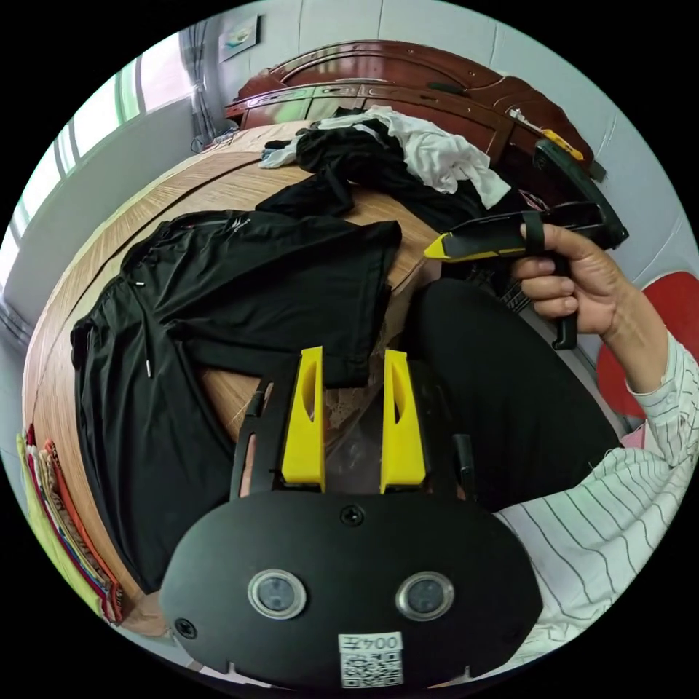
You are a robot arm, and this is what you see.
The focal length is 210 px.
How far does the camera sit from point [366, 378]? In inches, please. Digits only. 14.5
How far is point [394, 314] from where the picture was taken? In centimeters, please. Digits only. 46.2
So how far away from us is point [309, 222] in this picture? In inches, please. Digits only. 19.2
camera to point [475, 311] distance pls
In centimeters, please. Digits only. 36.0
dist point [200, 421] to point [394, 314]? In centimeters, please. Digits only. 45.3
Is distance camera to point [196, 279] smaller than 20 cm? no
